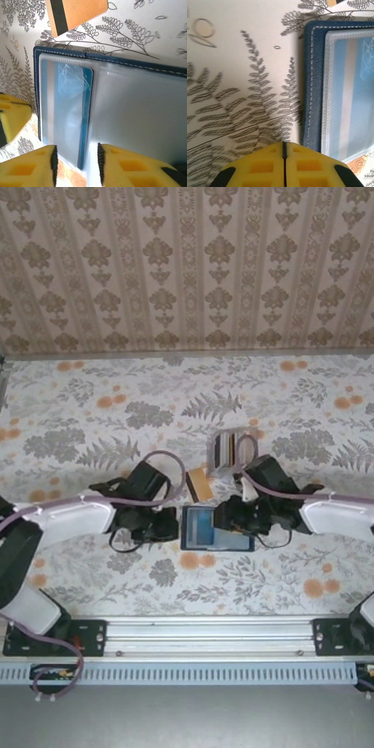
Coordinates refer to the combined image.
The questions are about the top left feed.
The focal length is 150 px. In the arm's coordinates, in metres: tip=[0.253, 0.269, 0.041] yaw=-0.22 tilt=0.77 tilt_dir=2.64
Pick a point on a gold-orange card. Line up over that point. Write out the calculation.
Gold-orange card: at (75, 9)
Where the gripper would land: (100, 136)
Gap right in the picture ≈ -0.025 m
Gap up in the picture ≈ 0.089 m
Picture right, in the arm's axes = (cos(yaw), sin(yaw)) = (cos(-0.22), sin(-0.22)) = (0.976, -0.218)
Picture up, in the arm's axes = (-sin(yaw), cos(yaw)) = (0.218, 0.976)
Move = gap right × picture right + gap up × picture up = -0.025 × (0.976, -0.218) + 0.089 × (0.218, 0.976) = (-0.005, 0.092) m
Target = tip + move = (0.253, 0.269) + (-0.005, 0.092) = (0.248, 0.361) m
Length of the move = √((-0.005)² + 0.092²) = 0.092 m
Already lined up (within 0.02 m)? 0.092 ≥ 0.02, so no
